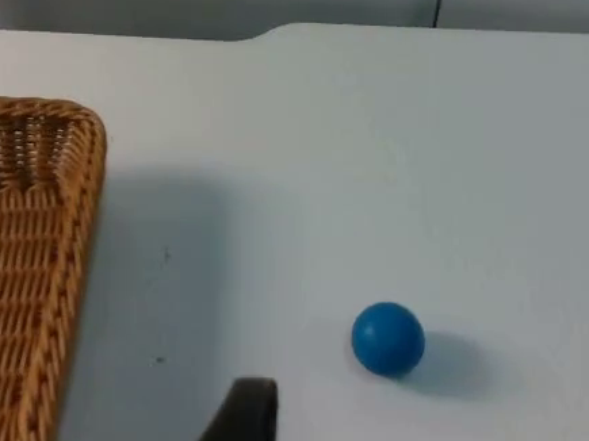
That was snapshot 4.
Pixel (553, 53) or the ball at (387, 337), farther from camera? pixel (553, 53)
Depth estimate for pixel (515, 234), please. about 56.4 centimeters
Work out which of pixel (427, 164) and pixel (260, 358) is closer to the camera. pixel (260, 358)
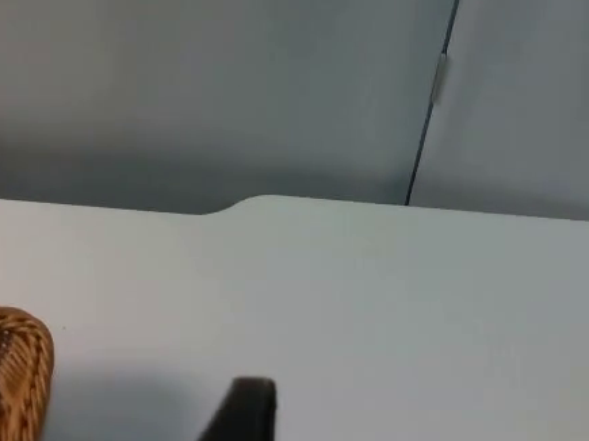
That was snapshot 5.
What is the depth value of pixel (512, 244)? about 67.8 centimeters
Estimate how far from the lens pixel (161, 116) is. about 68.4 centimeters
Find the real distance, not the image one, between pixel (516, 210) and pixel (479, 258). about 10.4 centimeters
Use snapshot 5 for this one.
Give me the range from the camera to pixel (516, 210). about 74.4 centimeters
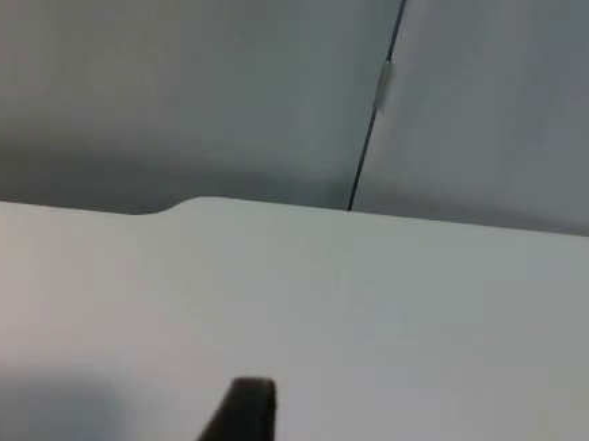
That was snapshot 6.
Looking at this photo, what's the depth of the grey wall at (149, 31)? about 61.7 centimeters
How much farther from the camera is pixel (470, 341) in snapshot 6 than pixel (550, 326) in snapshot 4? 10.6 centimeters
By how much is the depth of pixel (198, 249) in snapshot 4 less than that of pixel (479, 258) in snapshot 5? 11.0 centimeters
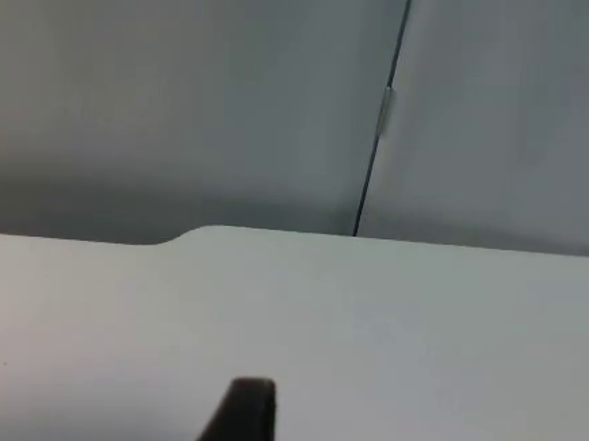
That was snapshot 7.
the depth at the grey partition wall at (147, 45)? about 61.5 centimeters
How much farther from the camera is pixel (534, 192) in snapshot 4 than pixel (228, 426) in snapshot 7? 49.0 centimeters
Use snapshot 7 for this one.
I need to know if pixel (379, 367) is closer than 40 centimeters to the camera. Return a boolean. false
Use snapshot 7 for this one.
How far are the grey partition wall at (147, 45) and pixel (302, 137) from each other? about 14.3 centimeters
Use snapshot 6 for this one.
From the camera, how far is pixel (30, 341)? about 57.3 centimeters
